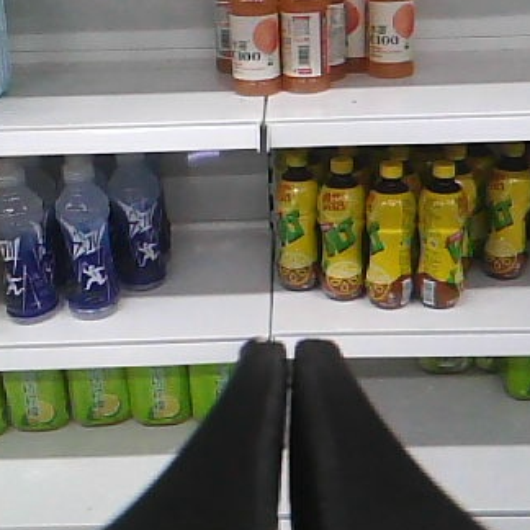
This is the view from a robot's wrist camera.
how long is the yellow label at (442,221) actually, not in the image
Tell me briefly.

12.5 centimetres.

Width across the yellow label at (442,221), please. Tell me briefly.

Something like 5.6 centimetres.

